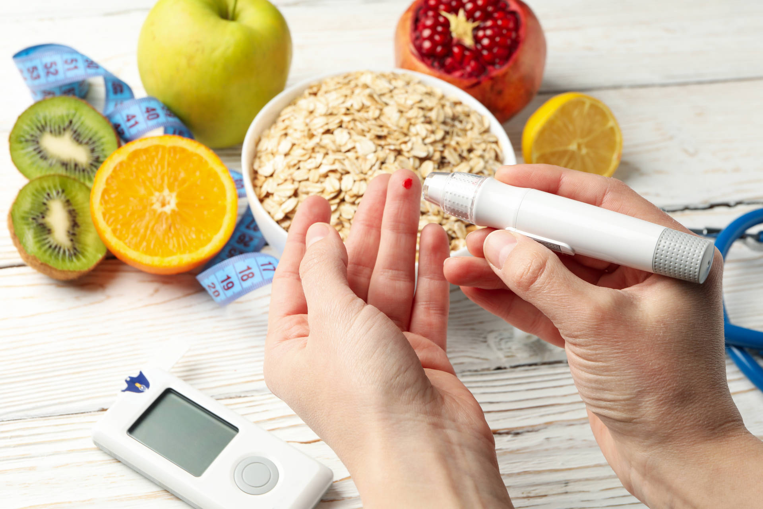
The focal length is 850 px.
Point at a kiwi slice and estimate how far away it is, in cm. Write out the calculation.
Pixel: (62, 139)
Edge pixels: (10, 140), (118, 138)
Span in the image = √((118 − 10)² + (140 − 138)²) = 108 px
Actual span ≈ 5.6 cm
Depth = focal length × actual span / span in the image = 850 × 5.6 / 108 = 44.1 cm
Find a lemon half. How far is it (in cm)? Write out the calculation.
Pixel: (574, 135)
Edge pixels: (525, 127), (622, 142)
Span in the image = √((622 − 525)² + (142 − 127)²) = 98 px
Actual span ≈ 5.4 cm
Depth = focal length × actual span / span in the image = 850 × 5.4 / 98 = 46.8 cm
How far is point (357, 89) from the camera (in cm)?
45.4
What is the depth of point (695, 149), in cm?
50.7
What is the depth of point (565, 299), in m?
0.307
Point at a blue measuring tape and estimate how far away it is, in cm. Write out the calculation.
Pixel: (134, 124)
Edge pixels: (47, 44), (267, 282)
Span in the image = √((267 − 47)² + (282 − 44)²) = 324 px
Actual span ≈ 17.6 cm
Depth = focal length × actual span / span in the image = 850 × 17.6 / 324 = 46.2 cm
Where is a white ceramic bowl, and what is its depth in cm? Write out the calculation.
Pixel: (289, 96)
Edge pixels: (243, 169), (481, 105)
Span in the image = √((481 − 243)² + (169 − 105)²) = 246 px
Actual span ≈ 13.0 cm
Depth = focal length × actual span / span in the image = 850 × 13.0 / 246 = 44.9 cm
